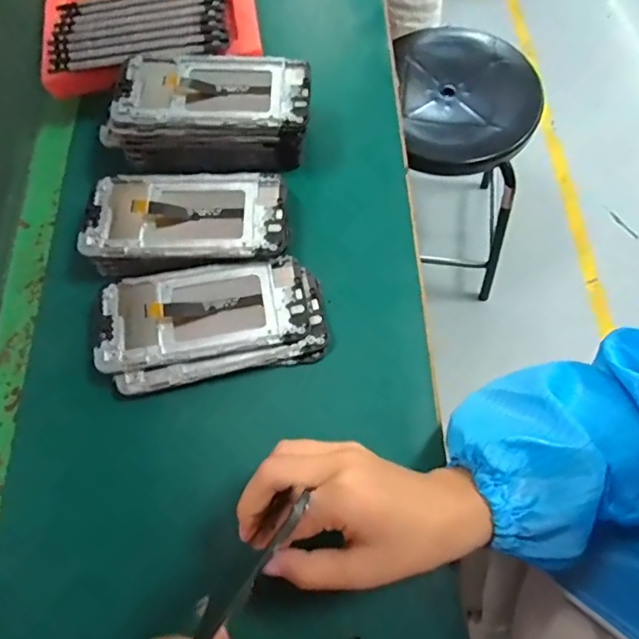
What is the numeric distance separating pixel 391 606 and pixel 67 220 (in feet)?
1.325

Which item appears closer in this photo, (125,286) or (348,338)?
(125,286)

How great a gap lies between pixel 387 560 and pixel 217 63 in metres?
0.404

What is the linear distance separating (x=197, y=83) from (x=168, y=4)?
108 millimetres

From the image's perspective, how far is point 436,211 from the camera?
4.523 ft

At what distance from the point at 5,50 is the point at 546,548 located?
0.770 meters

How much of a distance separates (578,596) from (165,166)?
456 mm

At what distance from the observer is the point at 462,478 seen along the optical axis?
12.62 inches

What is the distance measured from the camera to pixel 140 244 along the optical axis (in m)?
0.409

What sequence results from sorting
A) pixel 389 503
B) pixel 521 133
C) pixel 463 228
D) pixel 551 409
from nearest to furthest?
pixel 389 503 < pixel 551 409 < pixel 521 133 < pixel 463 228

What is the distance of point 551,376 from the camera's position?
37.0 cm

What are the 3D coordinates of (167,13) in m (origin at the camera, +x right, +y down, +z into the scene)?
(-0.137, -0.276, 0.476)

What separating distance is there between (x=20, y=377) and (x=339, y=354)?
0.974ft

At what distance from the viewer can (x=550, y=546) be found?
0.303 meters

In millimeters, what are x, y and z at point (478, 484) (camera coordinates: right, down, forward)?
(94, 98, 313)

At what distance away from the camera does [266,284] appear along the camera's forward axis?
1.344ft

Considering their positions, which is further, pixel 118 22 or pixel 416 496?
pixel 118 22

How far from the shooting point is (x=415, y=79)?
91.7 cm

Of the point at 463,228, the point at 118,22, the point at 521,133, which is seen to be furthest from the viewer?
the point at 463,228

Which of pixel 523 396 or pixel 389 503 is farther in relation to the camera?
pixel 523 396

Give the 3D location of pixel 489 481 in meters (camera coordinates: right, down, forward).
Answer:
(0.100, 0.095, 0.310)

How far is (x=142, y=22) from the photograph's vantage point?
18.60 inches

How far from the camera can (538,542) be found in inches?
11.96
